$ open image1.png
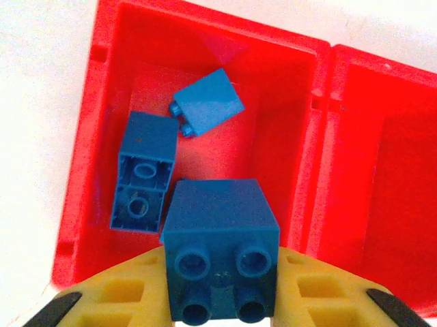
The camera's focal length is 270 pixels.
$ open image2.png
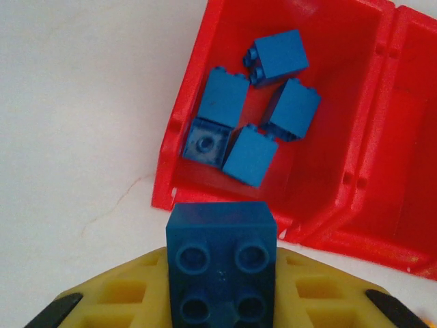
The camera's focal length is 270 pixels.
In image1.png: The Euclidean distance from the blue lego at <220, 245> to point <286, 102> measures 0.12 m.
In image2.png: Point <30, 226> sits 0.21 m from the camera.
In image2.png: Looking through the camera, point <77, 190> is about 0.22 m away.
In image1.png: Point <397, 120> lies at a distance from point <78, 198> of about 0.25 m.
